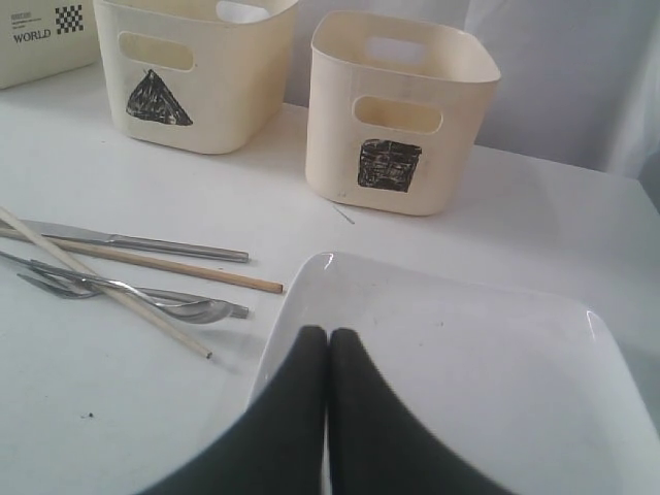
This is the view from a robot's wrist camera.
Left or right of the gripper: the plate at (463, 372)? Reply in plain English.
In this image, the plate at (463, 372) sits on the gripper's right.

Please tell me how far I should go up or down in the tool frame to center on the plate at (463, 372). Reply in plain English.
The up/down offset of the plate at (463, 372) from the tool axis, in gripper coordinates, is 146 mm down.

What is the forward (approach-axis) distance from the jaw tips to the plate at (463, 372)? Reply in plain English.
In the gripper's forward direction, the gap from the tips to the plate at (463, 372) measures 192 mm.

